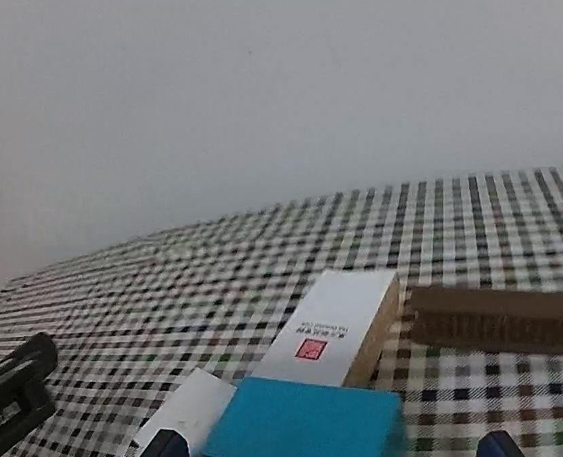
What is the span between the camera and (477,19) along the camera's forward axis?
0.244 metres

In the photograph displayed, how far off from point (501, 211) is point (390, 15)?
0.157 m

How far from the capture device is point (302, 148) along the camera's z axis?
1.082 ft

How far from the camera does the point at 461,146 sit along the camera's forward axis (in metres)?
0.296

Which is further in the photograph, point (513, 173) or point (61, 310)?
point (61, 310)

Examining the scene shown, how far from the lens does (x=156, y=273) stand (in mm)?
336

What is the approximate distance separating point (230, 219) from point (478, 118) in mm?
221

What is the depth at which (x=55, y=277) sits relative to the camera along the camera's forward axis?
433 millimetres

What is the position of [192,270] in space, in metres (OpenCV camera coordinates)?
(-0.069, 0.031, 0.317)

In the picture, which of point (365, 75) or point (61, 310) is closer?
point (365, 75)

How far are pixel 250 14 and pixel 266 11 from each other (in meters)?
0.012

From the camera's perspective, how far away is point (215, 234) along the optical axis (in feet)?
1.156

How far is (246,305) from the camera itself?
0.254 metres

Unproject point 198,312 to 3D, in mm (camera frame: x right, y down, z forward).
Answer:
(-55, 54, 265)

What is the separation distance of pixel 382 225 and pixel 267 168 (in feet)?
0.373

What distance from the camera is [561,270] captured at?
7.40 inches

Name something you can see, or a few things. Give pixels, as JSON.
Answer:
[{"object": "brown bar", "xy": [512, 320]}, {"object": "white-topped box", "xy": [336, 327]}, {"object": "small white block", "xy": [188, 408]}, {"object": "blue toy brick", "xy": [309, 438]}]
